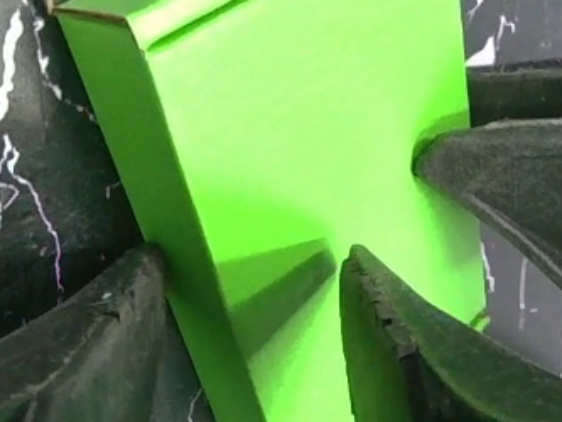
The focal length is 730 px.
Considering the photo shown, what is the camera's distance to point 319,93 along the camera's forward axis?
0.136m

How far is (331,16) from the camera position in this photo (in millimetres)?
132

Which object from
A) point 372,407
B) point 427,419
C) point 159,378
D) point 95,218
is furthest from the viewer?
point 159,378

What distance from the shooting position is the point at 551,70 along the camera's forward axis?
175 mm

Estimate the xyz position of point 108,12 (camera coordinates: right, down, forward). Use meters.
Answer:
(-0.026, -0.030, 0.108)

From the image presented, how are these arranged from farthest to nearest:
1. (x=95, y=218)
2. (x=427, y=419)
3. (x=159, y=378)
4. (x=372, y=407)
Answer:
(x=159, y=378) → (x=95, y=218) → (x=372, y=407) → (x=427, y=419)

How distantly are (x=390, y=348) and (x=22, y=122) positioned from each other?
72mm

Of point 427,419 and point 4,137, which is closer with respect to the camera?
point 427,419

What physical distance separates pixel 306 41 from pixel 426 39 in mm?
37

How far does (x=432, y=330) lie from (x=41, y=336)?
0.050m

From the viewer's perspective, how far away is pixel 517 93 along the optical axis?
178mm

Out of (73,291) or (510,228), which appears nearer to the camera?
(73,291)

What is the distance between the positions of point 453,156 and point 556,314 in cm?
19.1

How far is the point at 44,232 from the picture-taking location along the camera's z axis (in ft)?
0.431

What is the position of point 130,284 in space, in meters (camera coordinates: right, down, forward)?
(-0.024, 0.012, 0.117)

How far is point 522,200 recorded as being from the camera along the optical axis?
16.3 centimetres

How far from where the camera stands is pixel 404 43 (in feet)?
0.491

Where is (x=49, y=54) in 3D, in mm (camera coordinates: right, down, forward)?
(-39, -27, 122)

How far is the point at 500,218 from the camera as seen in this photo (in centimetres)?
16.6

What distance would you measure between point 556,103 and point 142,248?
0.349ft

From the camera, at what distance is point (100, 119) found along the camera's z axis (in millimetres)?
129

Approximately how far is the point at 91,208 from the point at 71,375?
0.059 metres
